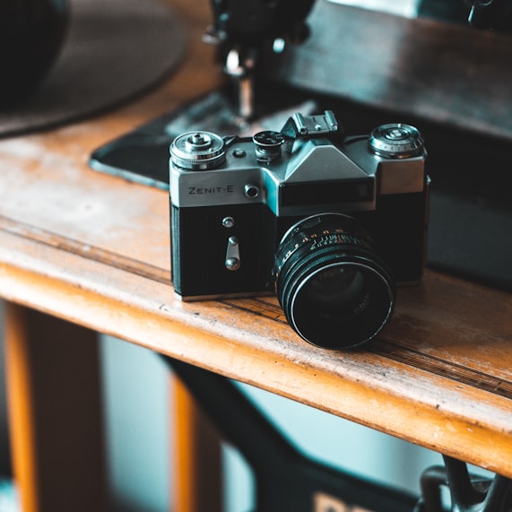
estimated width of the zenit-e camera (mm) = 132
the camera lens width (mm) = 56
